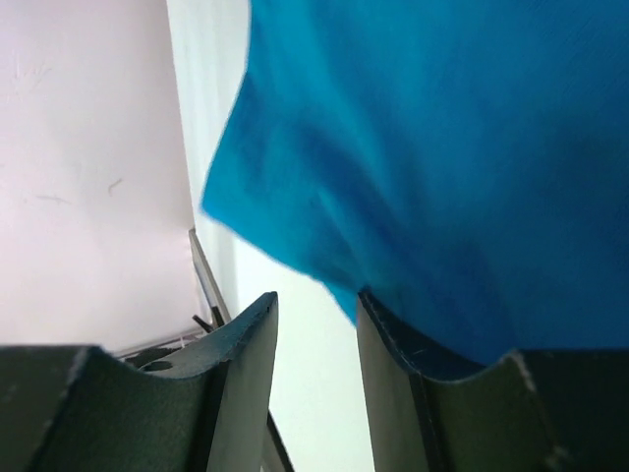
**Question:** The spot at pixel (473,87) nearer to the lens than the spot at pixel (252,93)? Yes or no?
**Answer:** yes

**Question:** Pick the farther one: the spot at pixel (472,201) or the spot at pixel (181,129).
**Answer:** the spot at pixel (181,129)

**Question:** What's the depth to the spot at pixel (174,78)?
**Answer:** 63.1 centimetres

